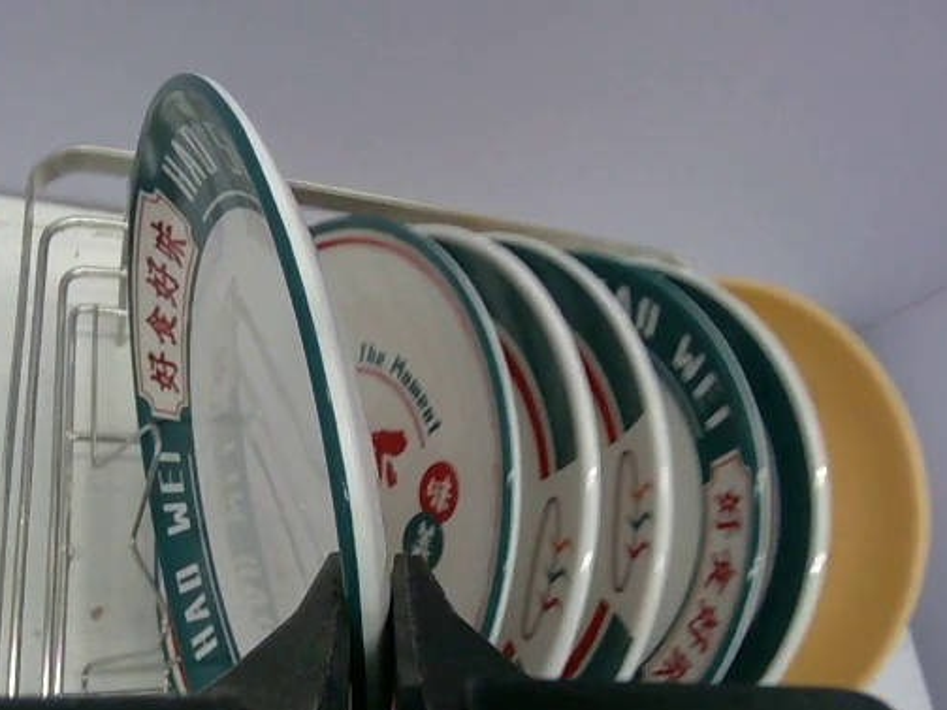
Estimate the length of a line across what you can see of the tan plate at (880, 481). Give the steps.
Physical size ≈ 13.5 cm
Opposite edges: (810, 301), (871, 682)
Size in pixels = √((871 - 810)² + (682 - 301)²) = 386 px
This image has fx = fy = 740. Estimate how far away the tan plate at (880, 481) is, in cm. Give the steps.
Depth = focal length · physical size / size in pixels = 740 · 13.5 / 386 = 25.9 cm
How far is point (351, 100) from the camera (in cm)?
33.3
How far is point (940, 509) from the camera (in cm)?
53.7
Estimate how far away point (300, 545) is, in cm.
18.9
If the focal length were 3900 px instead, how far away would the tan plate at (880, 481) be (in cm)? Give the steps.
Depth = focal length · physical size / size in pixels = 3900 · 13.5 / 386 = 136.4 cm
